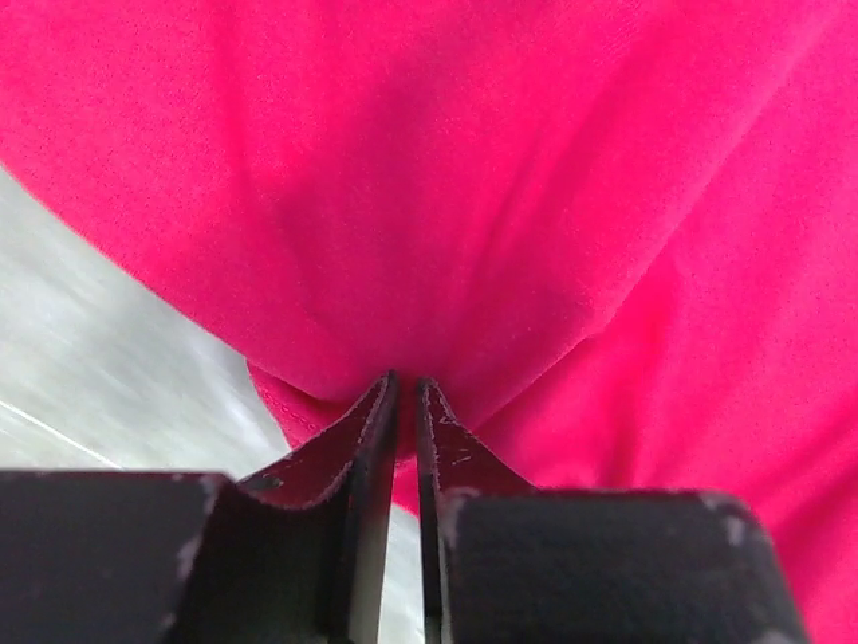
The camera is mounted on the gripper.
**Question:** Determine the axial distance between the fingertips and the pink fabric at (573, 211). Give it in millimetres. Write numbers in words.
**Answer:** Thirty millimetres.

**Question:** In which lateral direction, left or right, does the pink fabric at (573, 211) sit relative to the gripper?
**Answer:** Right.

